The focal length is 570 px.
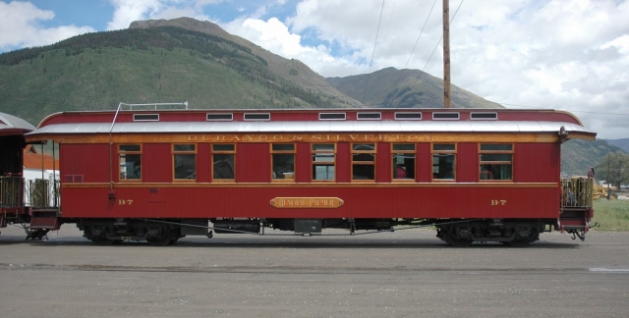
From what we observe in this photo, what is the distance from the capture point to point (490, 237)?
16125mm

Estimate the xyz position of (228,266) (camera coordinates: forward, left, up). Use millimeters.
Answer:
(12539, 1893, -2368)

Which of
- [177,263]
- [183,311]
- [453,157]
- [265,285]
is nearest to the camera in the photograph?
[183,311]

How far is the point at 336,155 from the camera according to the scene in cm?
1595

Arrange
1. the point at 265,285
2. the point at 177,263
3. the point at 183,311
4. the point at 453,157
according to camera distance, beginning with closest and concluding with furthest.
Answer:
the point at 183,311
the point at 265,285
the point at 177,263
the point at 453,157

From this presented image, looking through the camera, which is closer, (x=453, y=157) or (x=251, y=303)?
(x=251, y=303)

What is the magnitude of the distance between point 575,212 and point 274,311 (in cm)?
1119

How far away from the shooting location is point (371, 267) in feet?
40.7

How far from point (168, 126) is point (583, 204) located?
12.0m

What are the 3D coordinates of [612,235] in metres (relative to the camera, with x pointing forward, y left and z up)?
(20.17, -10.56, -2.70)

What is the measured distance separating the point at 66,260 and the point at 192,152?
4.51m

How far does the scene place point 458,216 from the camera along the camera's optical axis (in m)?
15.8

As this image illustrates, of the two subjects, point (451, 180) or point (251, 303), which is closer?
point (251, 303)

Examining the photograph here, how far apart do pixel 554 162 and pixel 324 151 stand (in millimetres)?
6405

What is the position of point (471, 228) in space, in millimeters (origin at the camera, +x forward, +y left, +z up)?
(16141, -4441, -1963)

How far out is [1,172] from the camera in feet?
61.2

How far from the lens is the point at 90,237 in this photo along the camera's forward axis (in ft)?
54.9

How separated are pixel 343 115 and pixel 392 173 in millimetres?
2191

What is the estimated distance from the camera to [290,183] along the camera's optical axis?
1602 cm

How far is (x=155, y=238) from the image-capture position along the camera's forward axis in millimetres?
16516

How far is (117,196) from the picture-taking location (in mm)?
16266

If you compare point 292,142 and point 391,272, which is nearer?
point 391,272

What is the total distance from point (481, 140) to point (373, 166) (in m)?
3.04
